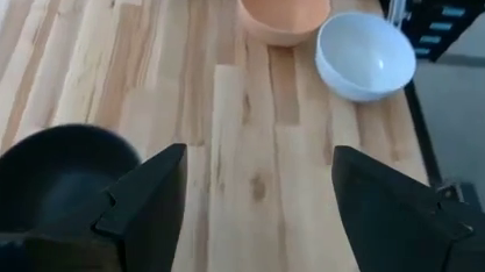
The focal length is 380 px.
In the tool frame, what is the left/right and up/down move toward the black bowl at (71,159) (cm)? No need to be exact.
It's 18 centimeters to the left and 14 centimeters down in the gripper's frame.

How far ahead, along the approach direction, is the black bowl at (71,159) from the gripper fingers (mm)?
About 247 millimeters, forward only.

